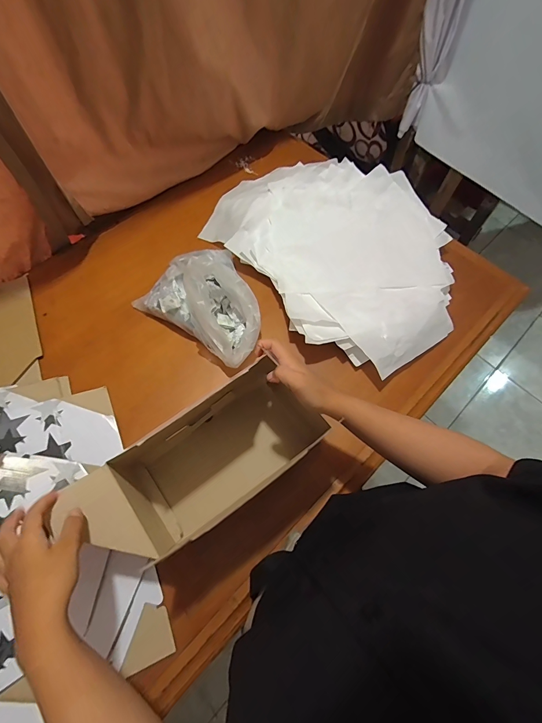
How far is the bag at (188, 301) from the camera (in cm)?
63.1
